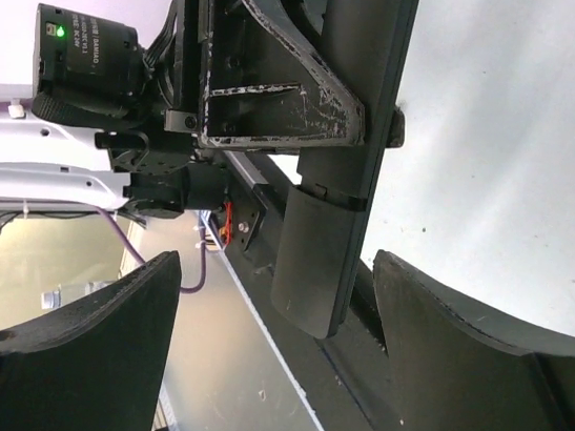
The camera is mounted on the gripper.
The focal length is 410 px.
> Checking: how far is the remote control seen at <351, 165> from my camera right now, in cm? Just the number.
15
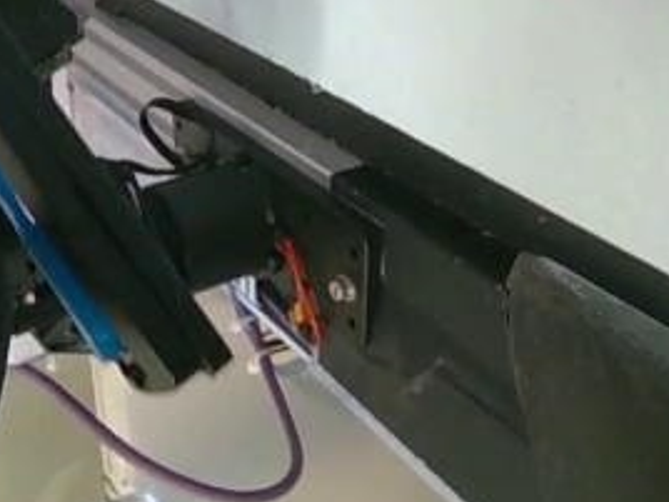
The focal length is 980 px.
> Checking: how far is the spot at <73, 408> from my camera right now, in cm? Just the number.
48
